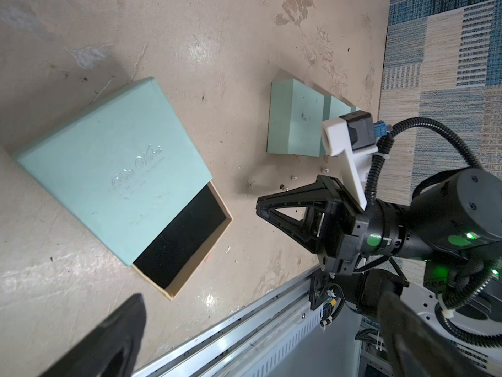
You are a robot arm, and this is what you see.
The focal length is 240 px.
Aligning the TCP with the box at x=122, y=168 requires a shift to the left.
Along the tool axis, the box at x=122, y=168 sits beyond the tool tip by seven centimetres.
From the wrist cam's viewpoint, getting the tool on the box at x=122, y=168 means going up.
